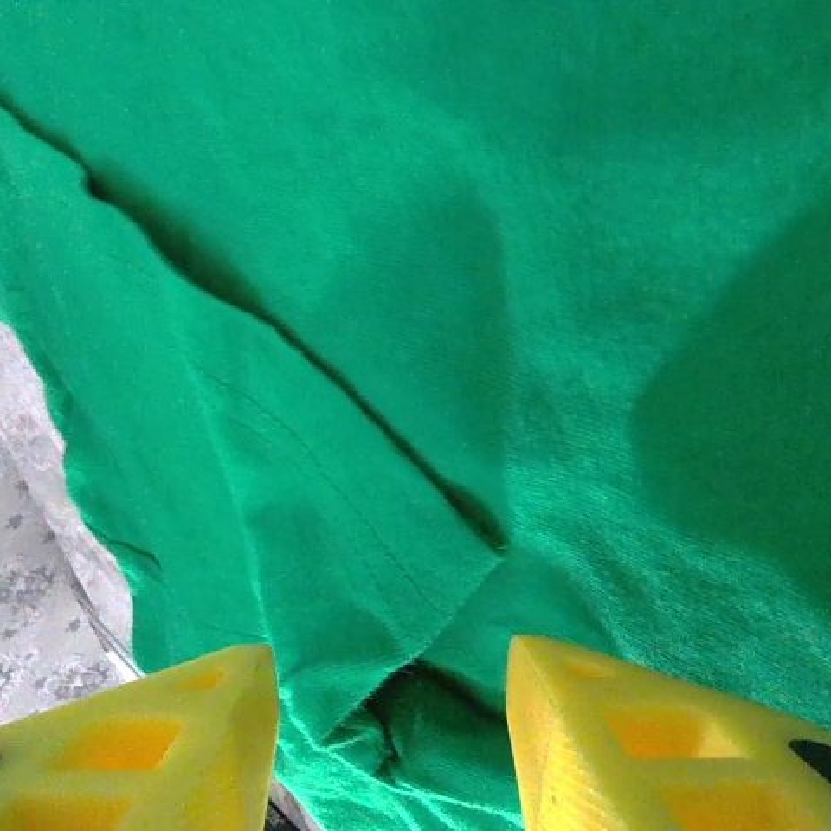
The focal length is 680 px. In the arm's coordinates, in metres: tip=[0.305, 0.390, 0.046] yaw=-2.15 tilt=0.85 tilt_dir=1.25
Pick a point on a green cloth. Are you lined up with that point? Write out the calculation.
Green cloth: pixel (449, 328)
Spot straight below the gripper: (510, 573)
Offset right in the picture ≈ -0.014 m
Offset up in the picture ≈ 0.038 m
Picture right, in the arm's axes = (cos(yaw), sin(yaw)) = (cos(-2.15), sin(-2.15)) = (-0.547, -0.837)
Picture up, in the arm's axes = (-sin(yaw), cos(yaw)) = (0.837, -0.547)
Move = offset right · picture right + offset up · picture up = -0.014 · (-0.547, -0.837) + 0.038 · (0.837, -0.547) = (0.039, -0.009) m
New position = tip + move = (0.305, 0.390) + (0.039, -0.009) = (0.344, 0.381) m
Length of the move = √(0.039² + (-0.009)²) = 0.040 m
Lined up (within 0.02 m)? 0.040 ≥ 0.02, so no
